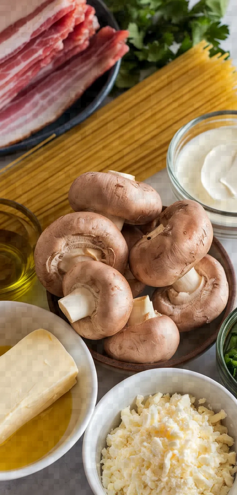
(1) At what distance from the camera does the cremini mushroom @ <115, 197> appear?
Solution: 0.375 m
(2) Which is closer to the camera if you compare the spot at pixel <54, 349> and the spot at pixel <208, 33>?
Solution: the spot at pixel <54, 349>
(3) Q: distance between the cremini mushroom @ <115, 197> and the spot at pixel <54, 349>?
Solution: 0.091 m
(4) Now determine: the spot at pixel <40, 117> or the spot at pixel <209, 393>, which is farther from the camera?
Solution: the spot at pixel <40, 117>
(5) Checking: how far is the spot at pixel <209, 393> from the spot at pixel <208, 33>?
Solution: 0.270 m
